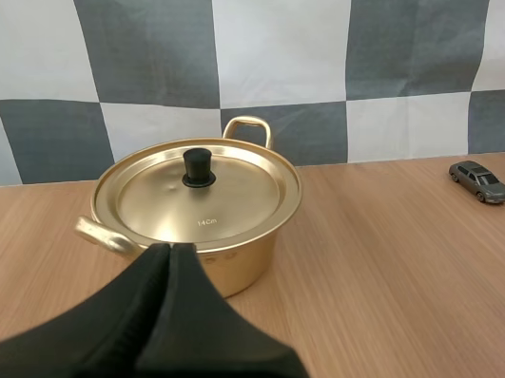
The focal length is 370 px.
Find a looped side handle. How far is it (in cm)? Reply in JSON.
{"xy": [241, 120], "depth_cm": 37.7}
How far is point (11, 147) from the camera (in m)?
0.534
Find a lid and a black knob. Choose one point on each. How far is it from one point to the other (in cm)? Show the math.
Lid: at (216, 194), depth ≈ 29.0 cm
Black knob: at (197, 158), depth ≈ 29.4 cm
Offset in the image plane ≈ 3.2 cm
Depth offset = 29.4 − 29.0 = 0.4 cm
Total distance = √(offset in the image plane² + depth offset²) = √(3.2² + 0.4²) = 3.2 cm
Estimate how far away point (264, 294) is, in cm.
29.0
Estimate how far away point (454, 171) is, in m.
0.411
